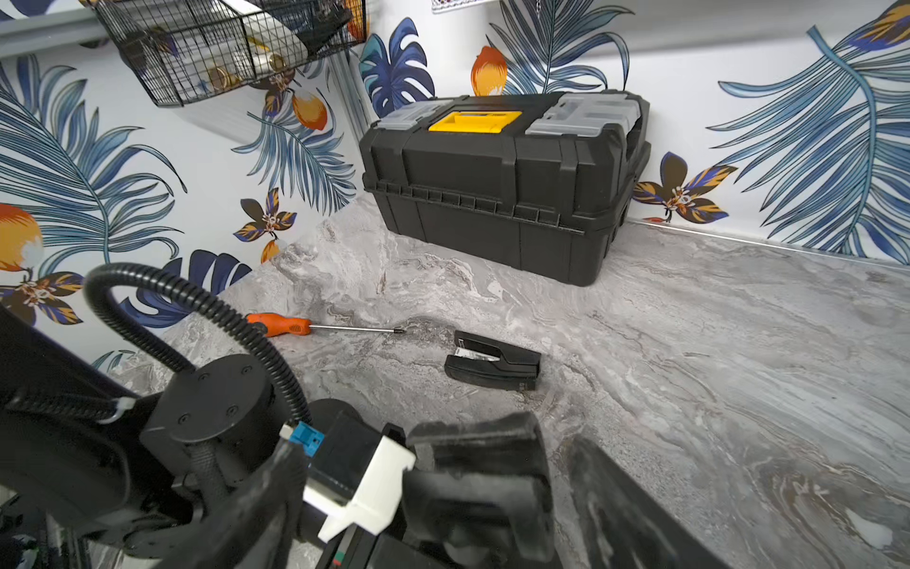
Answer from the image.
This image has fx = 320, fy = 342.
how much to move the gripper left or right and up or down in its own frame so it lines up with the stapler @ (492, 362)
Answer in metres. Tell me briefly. It's 0.054 m to the right and 0.146 m down.
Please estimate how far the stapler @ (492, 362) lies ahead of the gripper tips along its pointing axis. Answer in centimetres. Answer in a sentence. Along the gripper's pointing direction, the stapler @ (492, 362) lies ahead of the fingertips by 21.5 cm.
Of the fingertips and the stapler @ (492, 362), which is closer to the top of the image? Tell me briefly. The stapler @ (492, 362) is closer to the top edge than the fingertips.
